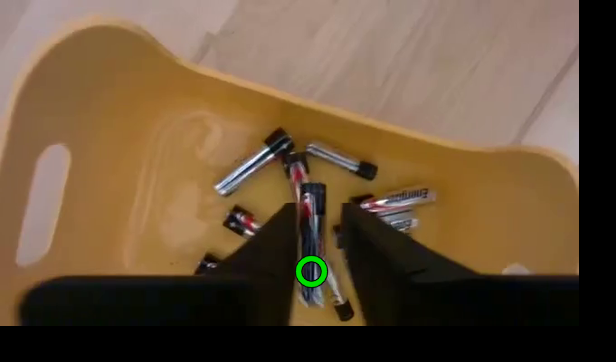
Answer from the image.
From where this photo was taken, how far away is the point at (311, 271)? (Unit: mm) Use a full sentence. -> The scene depth at the point at (311, 271) is 103 mm.
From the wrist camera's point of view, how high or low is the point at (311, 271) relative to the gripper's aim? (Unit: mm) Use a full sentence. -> To line the gripper up with the point at (311, 271) in its own frame, it must move 14 mm down.
